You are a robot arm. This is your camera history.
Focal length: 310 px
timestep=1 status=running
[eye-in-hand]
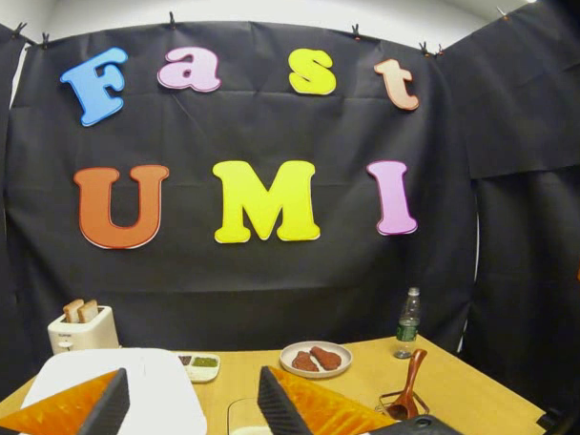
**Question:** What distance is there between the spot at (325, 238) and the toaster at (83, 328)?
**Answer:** 722 mm

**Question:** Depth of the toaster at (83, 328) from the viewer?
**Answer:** 492 mm

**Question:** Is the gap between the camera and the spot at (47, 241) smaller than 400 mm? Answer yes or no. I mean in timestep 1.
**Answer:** No

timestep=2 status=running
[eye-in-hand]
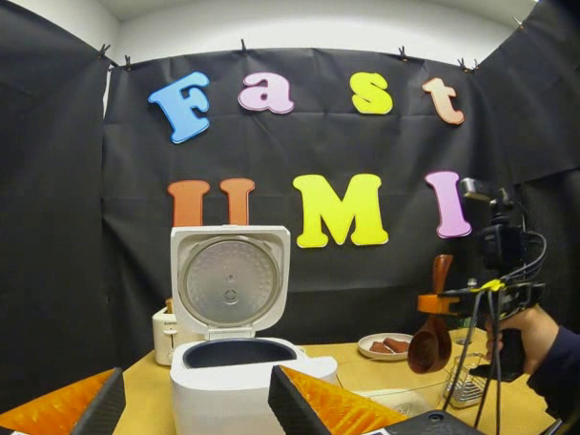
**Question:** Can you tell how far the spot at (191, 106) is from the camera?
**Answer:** 1061 mm

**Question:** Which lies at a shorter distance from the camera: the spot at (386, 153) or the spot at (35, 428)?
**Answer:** The spot at (35, 428)

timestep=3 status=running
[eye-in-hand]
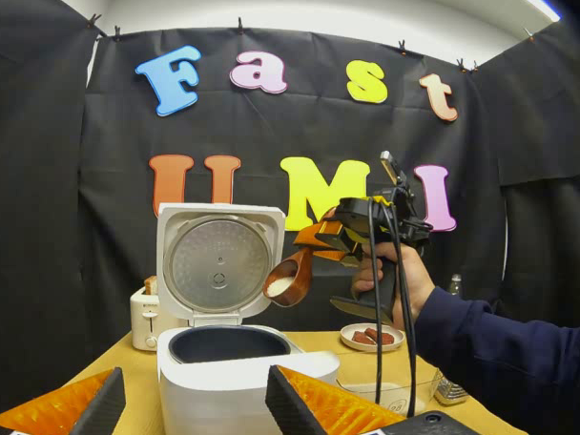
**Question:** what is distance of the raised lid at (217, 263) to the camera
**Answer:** 511 mm

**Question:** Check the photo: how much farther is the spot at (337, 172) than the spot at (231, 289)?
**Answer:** 506 mm

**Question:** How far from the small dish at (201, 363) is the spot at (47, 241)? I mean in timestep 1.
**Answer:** 627 mm

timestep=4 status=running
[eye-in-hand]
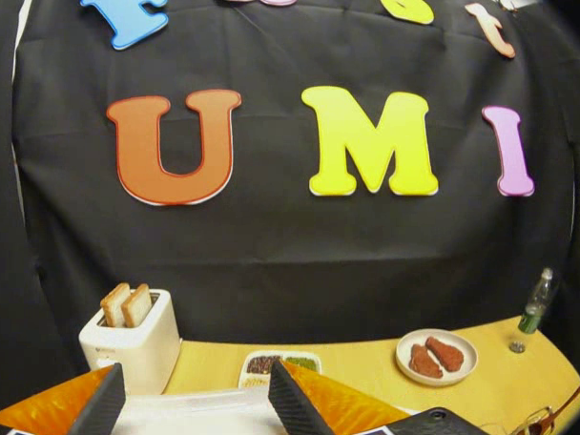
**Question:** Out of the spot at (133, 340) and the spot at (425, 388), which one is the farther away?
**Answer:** The spot at (425, 388)

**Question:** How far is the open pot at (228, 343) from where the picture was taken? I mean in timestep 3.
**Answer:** 483 mm

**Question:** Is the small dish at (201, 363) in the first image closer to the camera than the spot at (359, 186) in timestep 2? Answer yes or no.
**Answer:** Yes

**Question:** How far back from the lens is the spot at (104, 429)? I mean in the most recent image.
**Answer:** 77 mm

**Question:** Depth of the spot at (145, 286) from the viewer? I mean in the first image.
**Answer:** 785 mm

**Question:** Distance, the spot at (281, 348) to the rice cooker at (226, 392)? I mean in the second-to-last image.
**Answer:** 214 mm

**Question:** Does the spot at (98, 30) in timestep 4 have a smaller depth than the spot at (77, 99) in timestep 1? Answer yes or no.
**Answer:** Yes

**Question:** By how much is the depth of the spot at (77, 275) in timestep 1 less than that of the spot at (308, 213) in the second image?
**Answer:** 301 mm

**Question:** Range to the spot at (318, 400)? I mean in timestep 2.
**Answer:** 105 mm

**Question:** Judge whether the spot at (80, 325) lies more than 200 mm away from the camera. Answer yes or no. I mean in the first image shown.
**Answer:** Yes

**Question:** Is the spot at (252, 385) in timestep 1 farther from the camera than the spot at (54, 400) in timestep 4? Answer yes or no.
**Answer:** Yes

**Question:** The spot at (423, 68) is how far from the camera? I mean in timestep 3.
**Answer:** 1113 mm

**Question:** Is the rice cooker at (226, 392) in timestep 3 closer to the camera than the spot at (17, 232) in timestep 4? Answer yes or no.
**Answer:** Yes

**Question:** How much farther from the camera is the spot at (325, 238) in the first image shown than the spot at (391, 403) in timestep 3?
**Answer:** 520 mm

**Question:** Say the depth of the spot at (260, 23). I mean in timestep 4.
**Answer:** 581 mm

